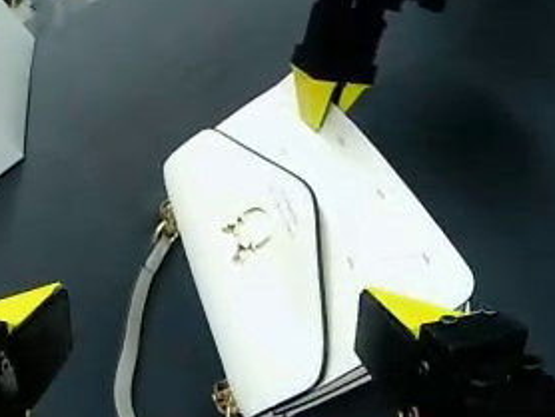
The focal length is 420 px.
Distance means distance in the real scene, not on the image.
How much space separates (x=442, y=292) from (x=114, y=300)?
251 mm

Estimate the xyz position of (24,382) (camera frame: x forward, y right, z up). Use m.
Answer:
(0.078, -0.055, -0.042)

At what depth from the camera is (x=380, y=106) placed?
33.6 cm

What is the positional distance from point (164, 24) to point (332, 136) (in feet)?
1.259

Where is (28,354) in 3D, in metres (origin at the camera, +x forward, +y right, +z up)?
(0.082, -0.055, -0.036)

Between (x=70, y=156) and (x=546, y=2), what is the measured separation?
21.57 inches

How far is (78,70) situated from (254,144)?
1.354ft

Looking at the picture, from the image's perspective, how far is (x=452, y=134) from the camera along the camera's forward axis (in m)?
0.301

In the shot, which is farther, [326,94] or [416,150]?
[416,150]

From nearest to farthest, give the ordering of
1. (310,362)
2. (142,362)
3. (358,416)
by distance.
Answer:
1. (310,362)
2. (358,416)
3. (142,362)

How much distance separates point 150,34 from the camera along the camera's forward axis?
526mm

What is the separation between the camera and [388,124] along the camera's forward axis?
0.325m

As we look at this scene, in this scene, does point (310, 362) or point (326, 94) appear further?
point (326, 94)

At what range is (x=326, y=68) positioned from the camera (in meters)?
0.247

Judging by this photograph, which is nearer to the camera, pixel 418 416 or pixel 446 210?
pixel 418 416

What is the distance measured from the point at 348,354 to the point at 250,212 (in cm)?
10.4

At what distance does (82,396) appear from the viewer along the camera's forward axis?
285mm

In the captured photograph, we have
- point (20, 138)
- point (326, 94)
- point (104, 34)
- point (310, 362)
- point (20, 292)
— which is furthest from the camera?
point (104, 34)

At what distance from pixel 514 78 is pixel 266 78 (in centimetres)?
23.4

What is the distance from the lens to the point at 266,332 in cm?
21.4

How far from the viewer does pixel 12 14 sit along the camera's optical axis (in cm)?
64.4

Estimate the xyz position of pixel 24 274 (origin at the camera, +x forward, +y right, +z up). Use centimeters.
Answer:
(37.1, -25.1, -7.5)

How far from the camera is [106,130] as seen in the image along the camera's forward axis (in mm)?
444
